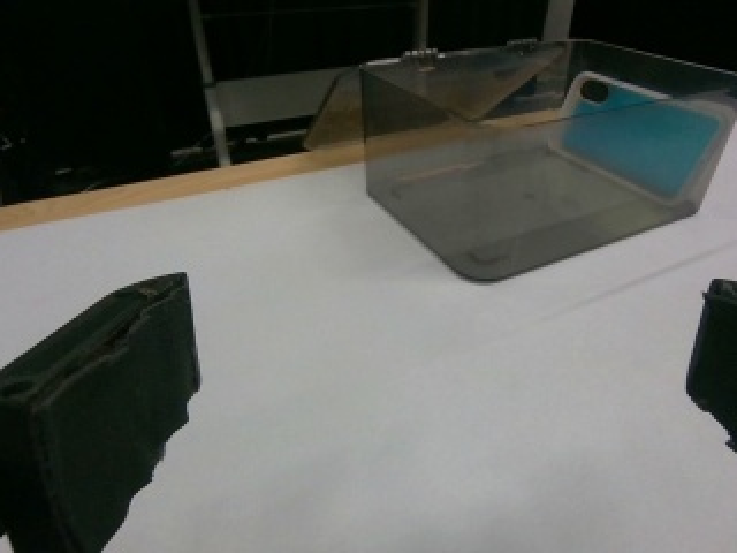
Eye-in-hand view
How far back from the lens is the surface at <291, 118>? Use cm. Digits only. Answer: 181.8
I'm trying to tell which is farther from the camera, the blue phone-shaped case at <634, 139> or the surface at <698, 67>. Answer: surface at <698, 67>
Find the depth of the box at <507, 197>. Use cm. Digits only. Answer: 27.4
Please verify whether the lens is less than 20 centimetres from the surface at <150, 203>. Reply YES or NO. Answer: NO
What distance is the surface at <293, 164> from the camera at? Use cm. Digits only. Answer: 49.0
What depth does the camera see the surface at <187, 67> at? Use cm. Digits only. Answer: 160.9
